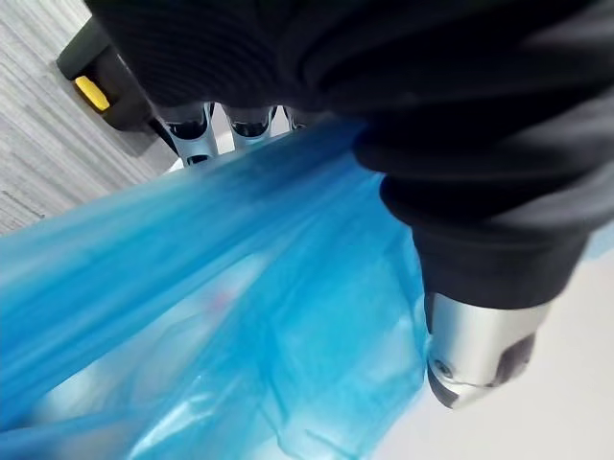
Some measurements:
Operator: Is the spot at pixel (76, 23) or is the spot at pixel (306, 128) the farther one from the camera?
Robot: The spot at pixel (76, 23).
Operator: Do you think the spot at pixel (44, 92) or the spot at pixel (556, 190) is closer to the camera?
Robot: The spot at pixel (556, 190).
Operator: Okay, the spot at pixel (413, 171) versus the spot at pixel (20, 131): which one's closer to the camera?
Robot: The spot at pixel (413, 171).
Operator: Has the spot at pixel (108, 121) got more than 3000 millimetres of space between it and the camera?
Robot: No.
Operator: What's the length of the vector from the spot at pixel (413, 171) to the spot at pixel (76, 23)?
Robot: Approximately 1721 millimetres.
